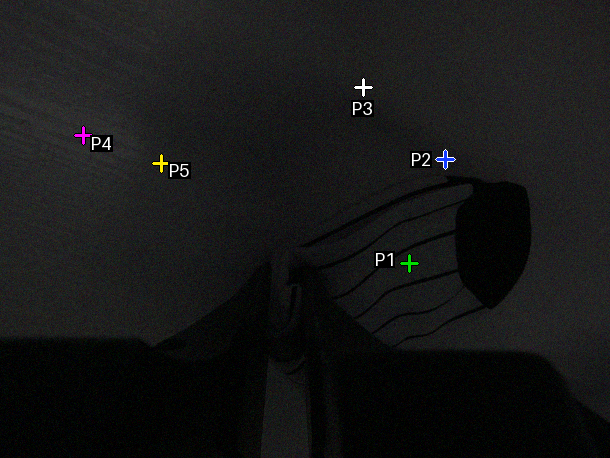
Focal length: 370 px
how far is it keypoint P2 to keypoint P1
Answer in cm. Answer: Roughly 4.8 cm.
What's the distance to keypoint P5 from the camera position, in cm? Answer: Estimated at 12.9 cm.
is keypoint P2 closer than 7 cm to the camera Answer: No.
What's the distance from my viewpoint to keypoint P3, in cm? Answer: About 13.4 cm.
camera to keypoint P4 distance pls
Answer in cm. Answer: Looks like 11.9 cm.
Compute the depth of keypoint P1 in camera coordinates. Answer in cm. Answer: Its depth is about 17.1 cm.
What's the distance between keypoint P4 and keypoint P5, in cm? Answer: About 2.5 cm.
